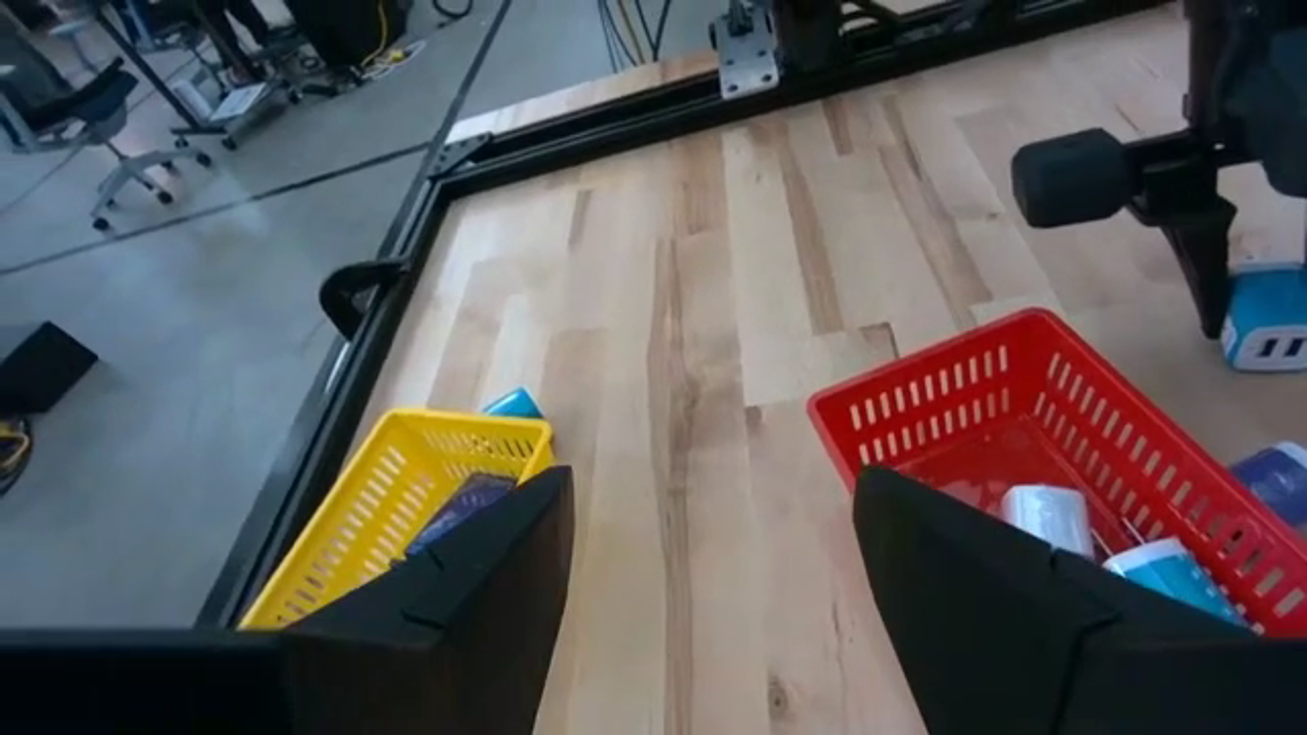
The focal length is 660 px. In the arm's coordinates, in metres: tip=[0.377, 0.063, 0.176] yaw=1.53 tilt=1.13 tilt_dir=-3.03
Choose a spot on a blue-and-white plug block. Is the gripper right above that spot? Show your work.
Blue-and-white plug block: pixel (1263, 335)
Where the gripper would land: below the picture
Error right in the picture ≈ 0.202 m
Error up in the picture ≈ 0.140 m
Picture right, in the arm's axes = (cos(yaw), sin(yaw)) = (cos(1.53), sin(1.53)) = (0.041, 0.999)
Picture up, in the arm's axes = (-sin(yaw), cos(yaw)) = (-0.999, 0.041)
Move = error right × picture right + error up × picture up = 0.202 × (0.041, 0.999) + 0.140 × (-0.999, 0.041) = (-0.132, 0.208) m
New position = tip + move = (0.377, 0.063) + (-0.132, 0.208) = (0.245, 0.271) m
Distance to move = √((-0.132)² + 0.208²) = 0.246 m
Lined up (within 0.02 m)? 0.246 ≥ 0.02, so no
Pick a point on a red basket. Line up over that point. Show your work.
Red basket: pixel (1001, 411)
Where the gripper would land: below the picture
Error right in the picture ≈ 0.096 m
Error up in the picture ≈ 0.134 m
Picture right, in the arm's axes = (cos(yaw), sin(yaw)) = (cos(1.53), sin(1.53)) = (0.041, 0.999)
Picture up, in the arm's axes = (-sin(yaw), cos(yaw)) = (-0.999, 0.041)
Move = error right × picture right + error up × picture up = 0.096 × (0.041, 0.999) + 0.134 × (-0.999, 0.041) = (-0.130, 0.101) m
New position = tip + move = (0.377, 0.063) + (-0.130, 0.101) = (0.247, 0.164) m
Distance to move = √((-0.130)² + 0.101²) = 0.165 m
Lined up before the move (within 0.02 m)? 0.165 ≥ 0.02, so no
